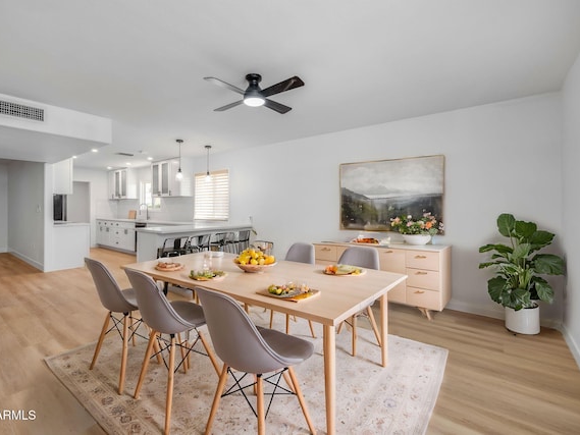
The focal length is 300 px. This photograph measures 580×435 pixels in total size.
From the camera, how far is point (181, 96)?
320 centimetres

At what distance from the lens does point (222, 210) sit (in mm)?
6496

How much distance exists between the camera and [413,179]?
3.98 m

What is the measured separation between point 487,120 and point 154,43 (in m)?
3.53

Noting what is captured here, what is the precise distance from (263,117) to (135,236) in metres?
5.32

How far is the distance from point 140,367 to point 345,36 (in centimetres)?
293

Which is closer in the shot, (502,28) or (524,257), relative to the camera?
(502,28)

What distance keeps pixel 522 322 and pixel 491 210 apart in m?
1.23

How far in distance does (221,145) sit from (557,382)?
5.36 meters

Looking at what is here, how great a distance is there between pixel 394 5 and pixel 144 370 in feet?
9.10

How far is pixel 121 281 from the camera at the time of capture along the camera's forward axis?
479 centimetres

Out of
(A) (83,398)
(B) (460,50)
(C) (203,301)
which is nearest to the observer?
(C) (203,301)

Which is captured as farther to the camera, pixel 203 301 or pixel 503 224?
pixel 503 224

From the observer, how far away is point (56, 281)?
4980mm

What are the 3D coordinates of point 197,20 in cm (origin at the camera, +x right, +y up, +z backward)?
(-60, 128, -195)

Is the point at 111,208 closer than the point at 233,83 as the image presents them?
No

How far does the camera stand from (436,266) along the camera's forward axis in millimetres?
3348

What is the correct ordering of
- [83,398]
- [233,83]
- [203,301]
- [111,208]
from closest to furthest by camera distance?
[203,301] < [83,398] < [233,83] < [111,208]

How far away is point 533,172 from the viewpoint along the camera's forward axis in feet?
10.6

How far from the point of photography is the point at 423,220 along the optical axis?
3761 millimetres

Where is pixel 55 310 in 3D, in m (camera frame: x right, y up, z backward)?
(-2.83, -1.12, -3.61)

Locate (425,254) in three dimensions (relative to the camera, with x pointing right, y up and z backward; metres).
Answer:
(1.54, -0.42, -3.41)

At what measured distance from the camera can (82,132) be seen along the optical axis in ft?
12.3
